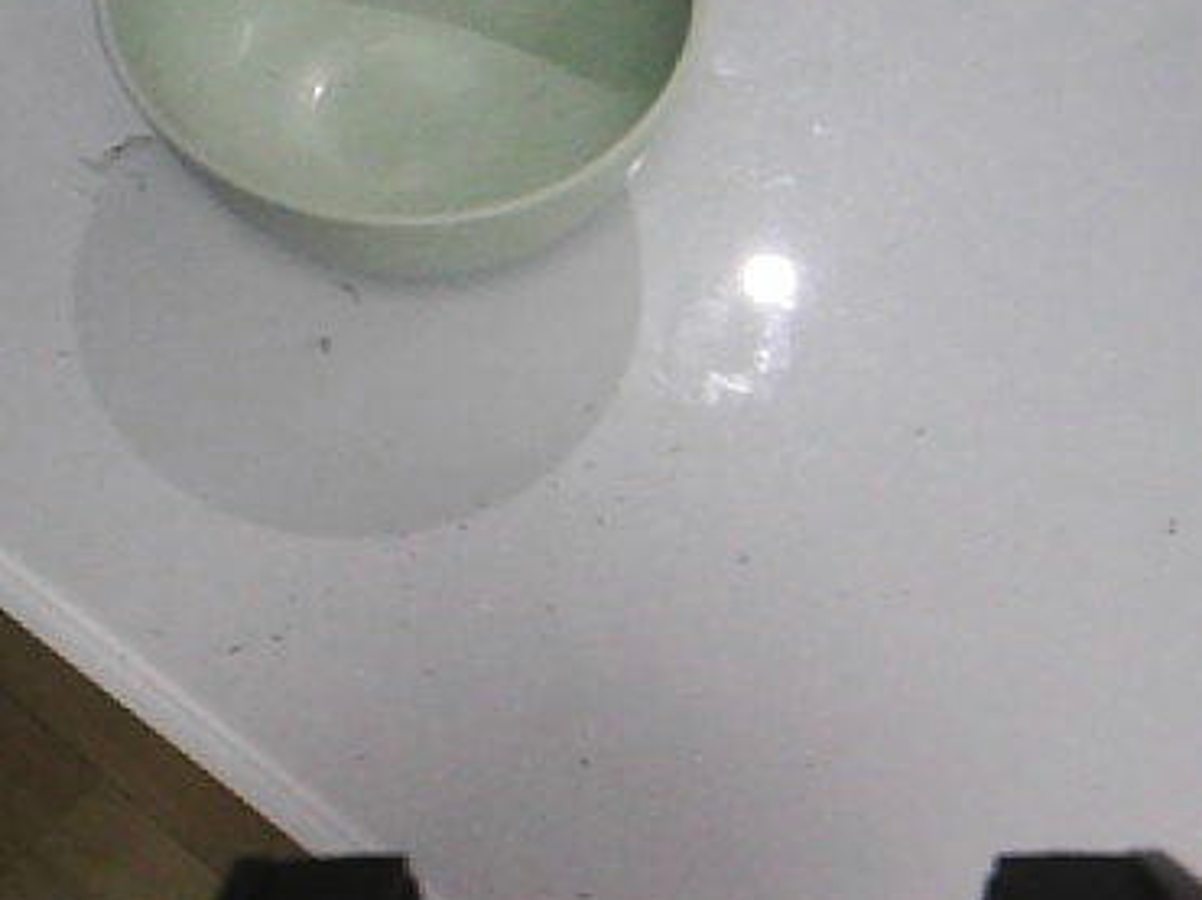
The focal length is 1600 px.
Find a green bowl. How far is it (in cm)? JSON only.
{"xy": [397, 14], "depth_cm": 42.4}
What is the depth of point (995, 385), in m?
0.398
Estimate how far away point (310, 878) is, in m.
0.105
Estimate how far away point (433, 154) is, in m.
0.408
